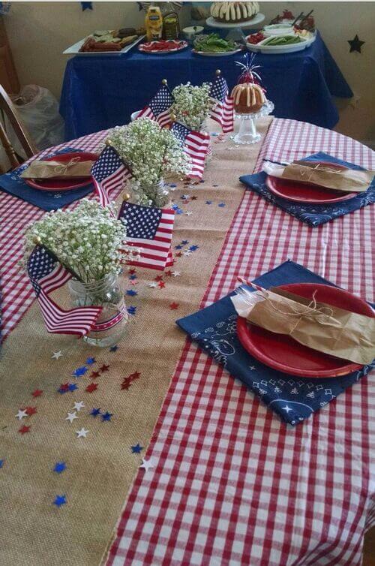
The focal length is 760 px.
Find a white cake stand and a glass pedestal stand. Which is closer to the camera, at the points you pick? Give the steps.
White cake stand: pixel (235, 26), depth ≈ 324.9 cm
Glass pedestal stand: pixel (250, 125), depth ≈ 238.7 cm
Comparison: 238.7 < 324.9
Closer: glass pedestal stand
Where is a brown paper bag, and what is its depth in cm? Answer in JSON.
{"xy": [58, 169], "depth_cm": 225.6}
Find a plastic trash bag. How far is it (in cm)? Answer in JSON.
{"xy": [37, 118], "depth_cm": 376.0}
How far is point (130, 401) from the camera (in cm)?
170.0
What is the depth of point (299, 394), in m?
1.67
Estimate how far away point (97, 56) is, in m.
3.24
